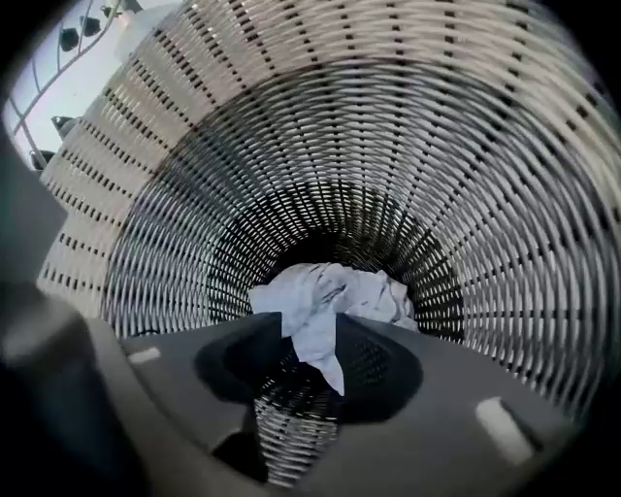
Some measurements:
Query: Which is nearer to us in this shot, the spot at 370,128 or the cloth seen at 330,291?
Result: The spot at 370,128 is in front.
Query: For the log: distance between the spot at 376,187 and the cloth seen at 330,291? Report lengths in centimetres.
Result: Straight line: 15.0cm.
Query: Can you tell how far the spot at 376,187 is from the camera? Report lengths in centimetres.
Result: Estimated at 17.2cm.
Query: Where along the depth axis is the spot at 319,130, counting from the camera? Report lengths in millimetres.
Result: About 145mm from the camera.
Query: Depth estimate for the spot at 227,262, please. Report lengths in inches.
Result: 9.4in from the camera.
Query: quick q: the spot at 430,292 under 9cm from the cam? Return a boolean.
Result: false
